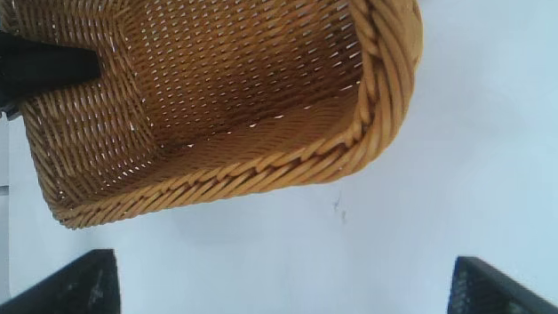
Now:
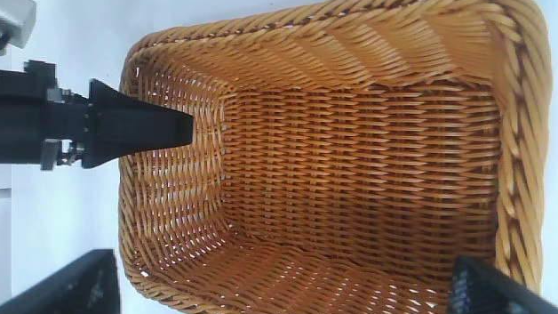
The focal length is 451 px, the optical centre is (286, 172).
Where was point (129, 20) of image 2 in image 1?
hidden
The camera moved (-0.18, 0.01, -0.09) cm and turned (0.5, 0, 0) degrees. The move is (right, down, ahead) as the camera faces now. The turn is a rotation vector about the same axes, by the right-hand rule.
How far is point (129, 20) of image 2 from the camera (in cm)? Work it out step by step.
Match in image 1: hidden, so can't triangulate
Depth by eye ~ 46.3 cm
